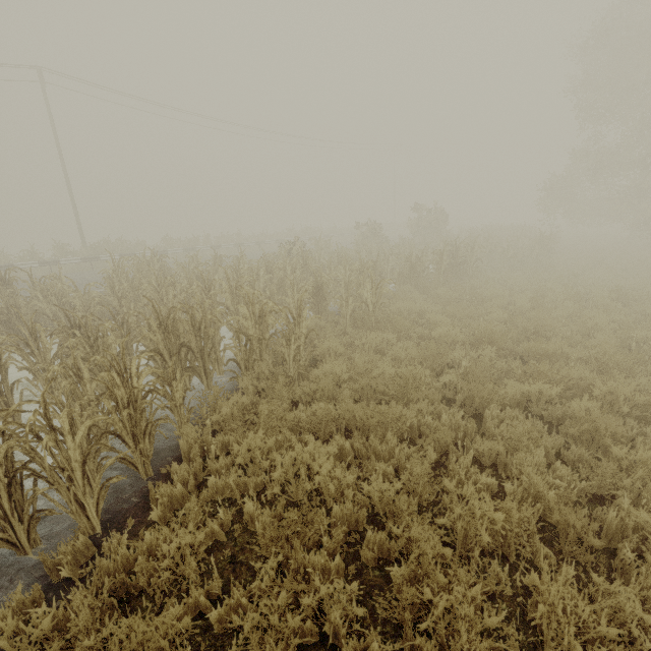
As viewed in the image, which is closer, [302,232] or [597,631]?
[597,631]

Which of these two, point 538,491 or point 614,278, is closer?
point 538,491

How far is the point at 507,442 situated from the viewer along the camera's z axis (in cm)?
434

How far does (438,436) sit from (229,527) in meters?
2.70

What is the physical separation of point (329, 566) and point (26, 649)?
2.31 m

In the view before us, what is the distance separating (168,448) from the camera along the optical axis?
16.0ft

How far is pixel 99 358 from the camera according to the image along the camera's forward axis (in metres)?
4.37

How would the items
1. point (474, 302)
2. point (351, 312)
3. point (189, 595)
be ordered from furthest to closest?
1. point (474, 302)
2. point (351, 312)
3. point (189, 595)

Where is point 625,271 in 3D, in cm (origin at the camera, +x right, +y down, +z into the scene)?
(1322, -240, 1436)

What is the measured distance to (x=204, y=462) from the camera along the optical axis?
14.8 feet

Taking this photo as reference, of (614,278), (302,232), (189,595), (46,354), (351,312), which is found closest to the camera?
(189,595)

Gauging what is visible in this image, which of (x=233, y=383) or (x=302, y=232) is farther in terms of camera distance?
(x=302, y=232)

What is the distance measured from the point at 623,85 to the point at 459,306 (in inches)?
925

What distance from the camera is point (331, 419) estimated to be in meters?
4.91

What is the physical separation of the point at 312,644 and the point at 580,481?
3585 millimetres

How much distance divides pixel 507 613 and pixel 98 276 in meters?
19.9

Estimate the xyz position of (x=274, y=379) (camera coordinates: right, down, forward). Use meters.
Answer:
(-0.94, 1.00, 5.96)

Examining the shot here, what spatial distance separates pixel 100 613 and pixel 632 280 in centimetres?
1739

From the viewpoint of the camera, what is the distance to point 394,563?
10.3 feet

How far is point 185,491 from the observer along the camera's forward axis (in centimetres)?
378

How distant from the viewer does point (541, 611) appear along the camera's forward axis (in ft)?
7.34

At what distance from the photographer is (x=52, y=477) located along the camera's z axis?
10.7ft

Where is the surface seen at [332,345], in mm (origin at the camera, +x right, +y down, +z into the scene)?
(142, 425, 6973)
